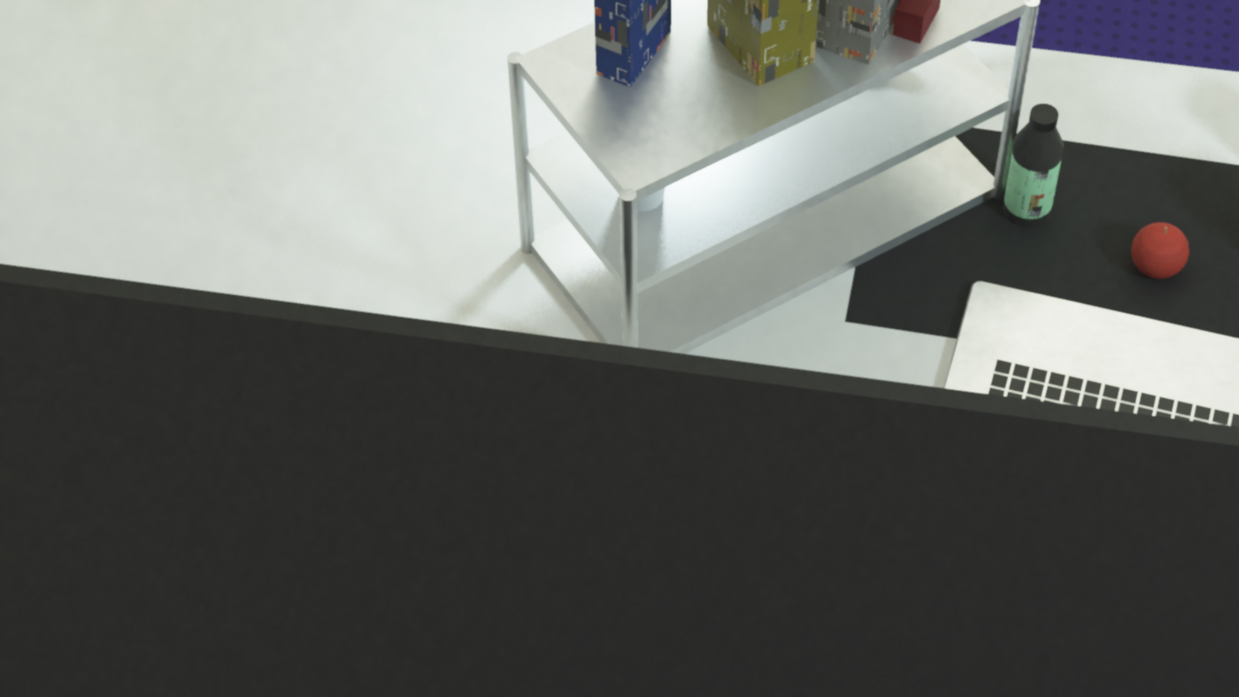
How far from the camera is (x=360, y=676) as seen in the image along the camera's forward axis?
2708mm

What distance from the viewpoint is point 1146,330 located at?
2.60m

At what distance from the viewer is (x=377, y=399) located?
2.27 metres

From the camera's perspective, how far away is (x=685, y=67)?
2.44m

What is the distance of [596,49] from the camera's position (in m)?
2.41

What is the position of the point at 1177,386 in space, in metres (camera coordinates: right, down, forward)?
(0.581, 0.039, 2.557)

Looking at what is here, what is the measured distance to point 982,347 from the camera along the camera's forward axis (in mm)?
2591

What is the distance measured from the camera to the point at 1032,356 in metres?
2.58

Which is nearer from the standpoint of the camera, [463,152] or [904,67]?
[904,67]

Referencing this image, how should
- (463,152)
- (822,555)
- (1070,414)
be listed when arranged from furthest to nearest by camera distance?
(463,152)
(822,555)
(1070,414)

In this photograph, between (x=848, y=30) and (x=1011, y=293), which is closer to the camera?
(x=848, y=30)

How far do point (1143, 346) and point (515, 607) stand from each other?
2.347 feet

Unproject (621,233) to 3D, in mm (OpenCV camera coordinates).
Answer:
(2, -111, 2385)

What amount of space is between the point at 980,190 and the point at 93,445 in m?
1.00

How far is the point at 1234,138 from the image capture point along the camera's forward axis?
2780 millimetres

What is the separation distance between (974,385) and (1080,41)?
168.8 cm

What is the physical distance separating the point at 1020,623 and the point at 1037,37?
6.311ft
